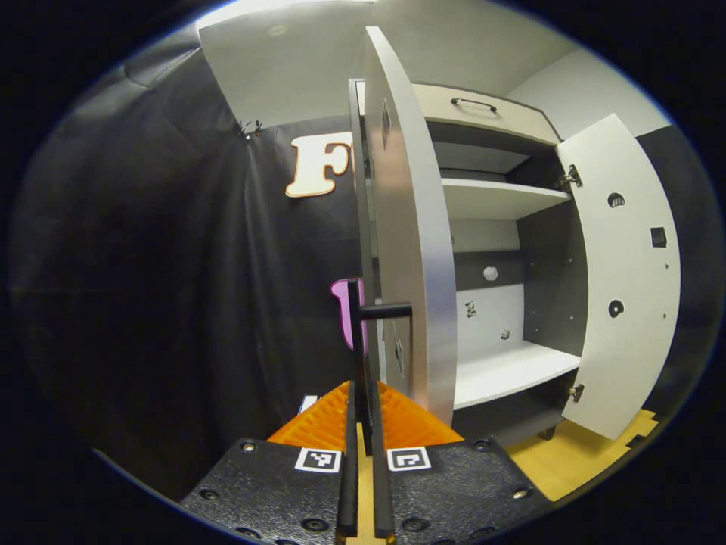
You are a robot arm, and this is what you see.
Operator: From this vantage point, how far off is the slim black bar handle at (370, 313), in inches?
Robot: 5.0
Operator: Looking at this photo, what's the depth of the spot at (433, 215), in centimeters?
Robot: 10.9
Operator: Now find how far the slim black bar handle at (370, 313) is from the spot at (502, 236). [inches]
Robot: 27.0
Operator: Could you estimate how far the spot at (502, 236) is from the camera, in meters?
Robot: 0.645
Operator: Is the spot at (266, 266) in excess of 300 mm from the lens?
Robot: Yes.
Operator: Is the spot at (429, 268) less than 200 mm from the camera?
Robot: Yes.
